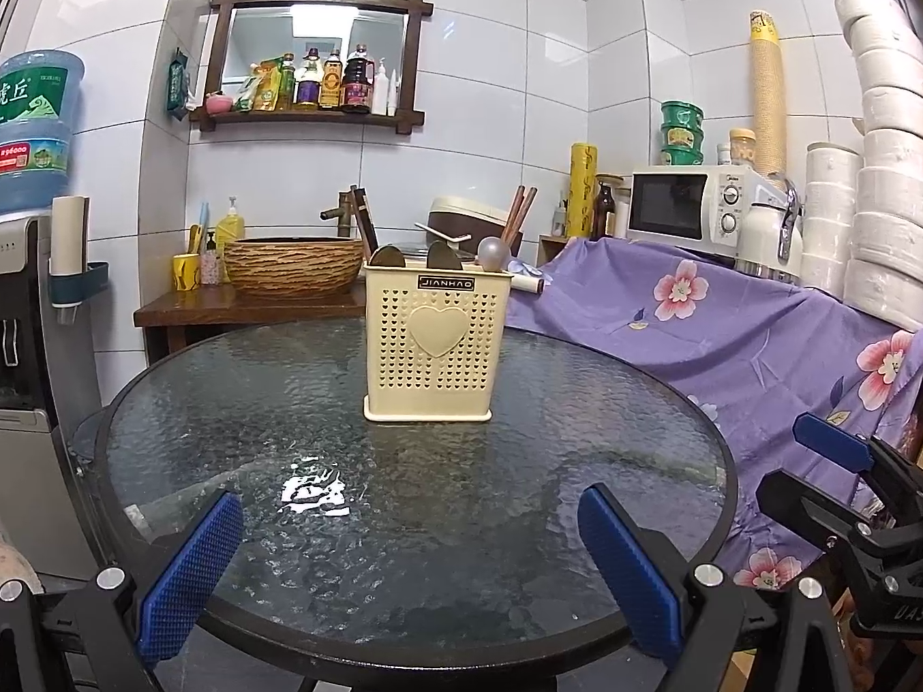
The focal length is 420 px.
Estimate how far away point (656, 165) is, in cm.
99.5
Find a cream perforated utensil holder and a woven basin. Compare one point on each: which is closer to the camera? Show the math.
Cream perforated utensil holder: at (435, 347), depth ≈ 40.7 cm
Woven basin: at (294, 265), depth ≈ 94.8 cm
Comparison: 40.7 < 94.8
Closer: cream perforated utensil holder
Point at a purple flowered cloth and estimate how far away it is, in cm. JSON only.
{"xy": [718, 347], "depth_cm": 68.4}
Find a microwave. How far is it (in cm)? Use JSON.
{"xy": [686, 213], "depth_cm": 91.3}
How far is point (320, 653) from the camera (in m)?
0.171
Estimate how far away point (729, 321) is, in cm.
69.4
